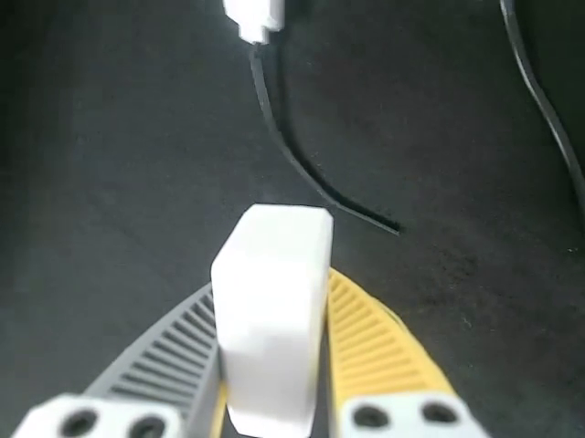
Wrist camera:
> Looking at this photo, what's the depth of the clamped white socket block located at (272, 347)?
About 9.7 cm.
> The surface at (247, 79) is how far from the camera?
It's about 23.5 cm away.
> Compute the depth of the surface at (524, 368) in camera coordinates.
About 21.2 cm from the camera.
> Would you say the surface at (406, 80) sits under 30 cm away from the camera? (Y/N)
Y.
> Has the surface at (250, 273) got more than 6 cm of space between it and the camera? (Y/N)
Y.
